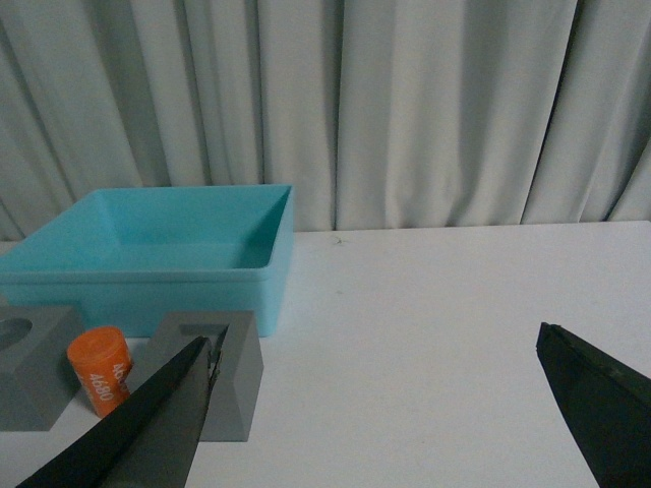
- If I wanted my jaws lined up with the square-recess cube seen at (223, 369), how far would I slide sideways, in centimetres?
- About 9.4 centimetres to the left, I think.
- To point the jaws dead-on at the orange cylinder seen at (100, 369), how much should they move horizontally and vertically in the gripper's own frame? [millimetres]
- It's 208 millimetres to the left and 200 millimetres down in the gripper's frame.
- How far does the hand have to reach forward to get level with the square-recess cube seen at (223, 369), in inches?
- Estimated 6.4 inches.
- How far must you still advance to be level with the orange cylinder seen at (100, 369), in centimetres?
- Still 17.7 centimetres.
